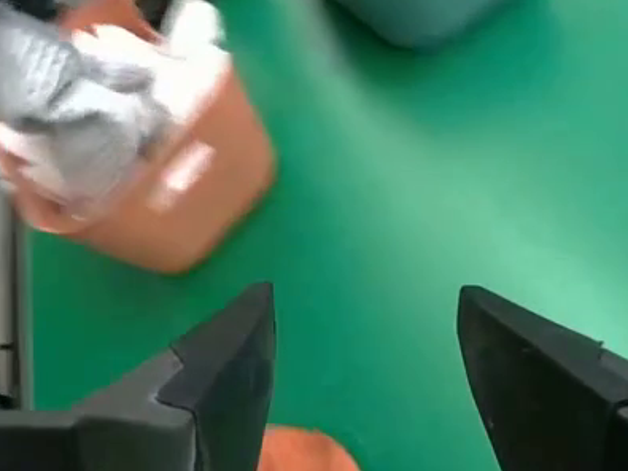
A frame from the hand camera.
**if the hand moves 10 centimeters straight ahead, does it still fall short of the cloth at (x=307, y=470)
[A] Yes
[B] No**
A

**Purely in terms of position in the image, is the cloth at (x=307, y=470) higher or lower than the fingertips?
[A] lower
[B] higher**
A

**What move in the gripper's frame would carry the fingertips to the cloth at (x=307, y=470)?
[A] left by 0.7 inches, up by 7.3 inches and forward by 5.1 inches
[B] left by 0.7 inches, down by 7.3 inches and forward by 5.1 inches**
B

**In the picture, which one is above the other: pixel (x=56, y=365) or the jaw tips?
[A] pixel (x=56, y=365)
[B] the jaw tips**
B

